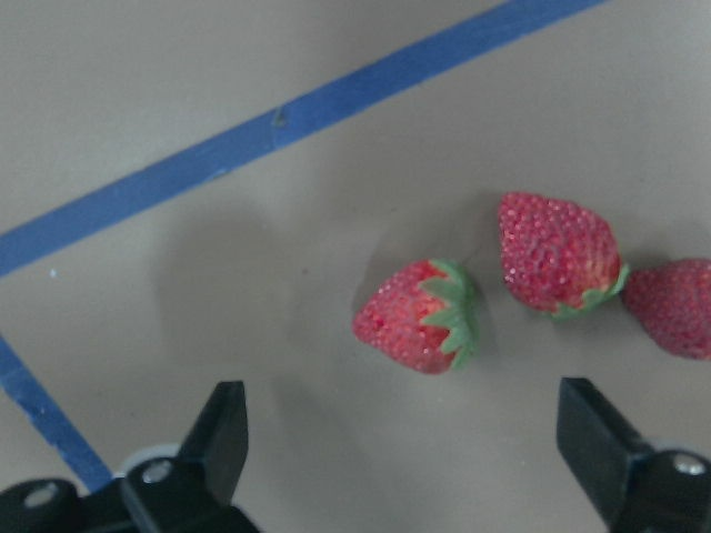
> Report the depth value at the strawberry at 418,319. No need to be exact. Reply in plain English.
The camera is separated from the strawberry at 418,319 by 14 cm.
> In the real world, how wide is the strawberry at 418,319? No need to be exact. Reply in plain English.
The strawberry at 418,319 is approximately 3 cm in width.
